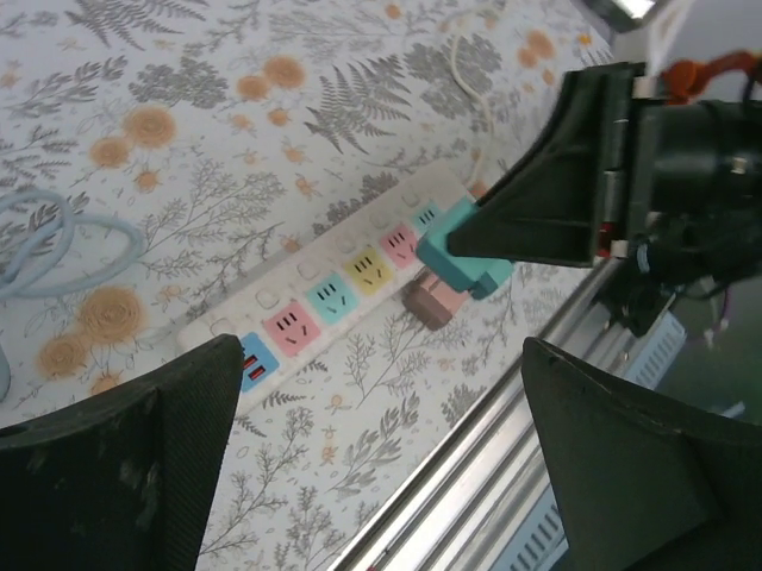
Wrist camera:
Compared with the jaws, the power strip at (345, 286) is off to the left.
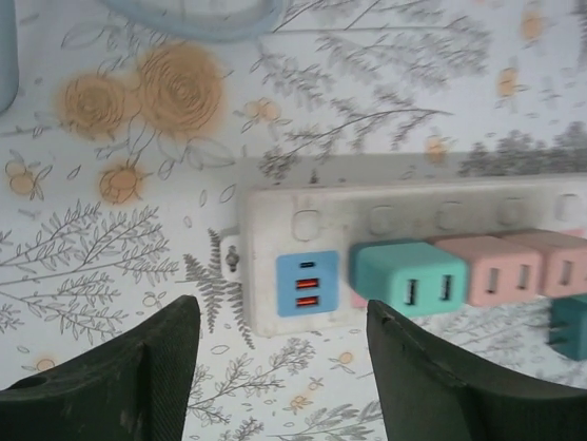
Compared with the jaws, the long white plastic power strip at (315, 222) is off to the right.
